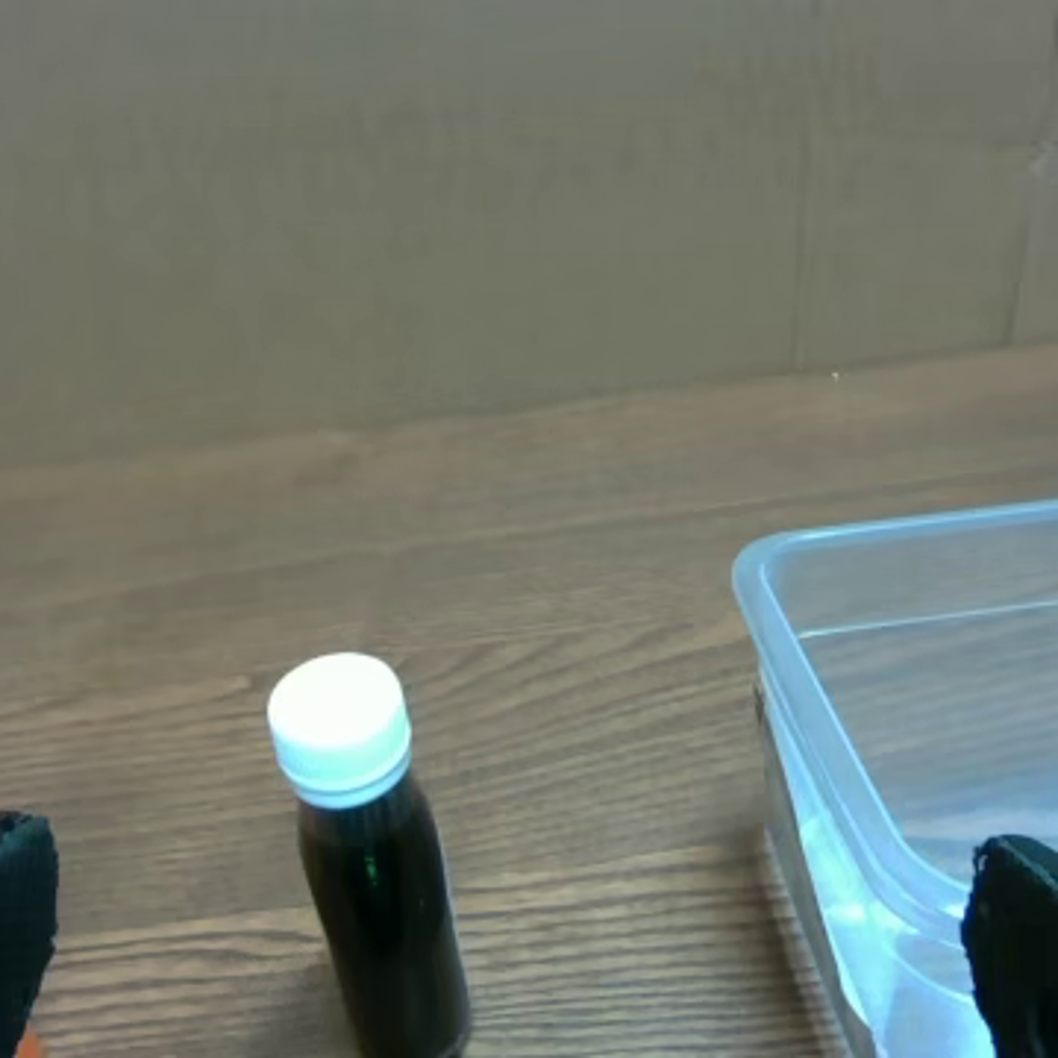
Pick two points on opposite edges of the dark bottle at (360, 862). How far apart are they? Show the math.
Actual size ≈ 3.1 cm
Opposite edges: (305, 876), (440, 843)
Size in the image = sqrt((440 - 305)^2 + (876 - 843)^2) = 139 px
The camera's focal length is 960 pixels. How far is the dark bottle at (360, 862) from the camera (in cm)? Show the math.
Depth = focal length * actual size / size in the image = 960 * 3.1 / 139 = 21.4 cm
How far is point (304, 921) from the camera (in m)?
0.293
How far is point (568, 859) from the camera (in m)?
0.304
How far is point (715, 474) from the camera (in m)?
0.518
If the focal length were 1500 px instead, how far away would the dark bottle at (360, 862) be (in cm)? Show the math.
Depth = focal length * actual size / size in the image = 1500 * 3.1 / 139 = 33.5 cm
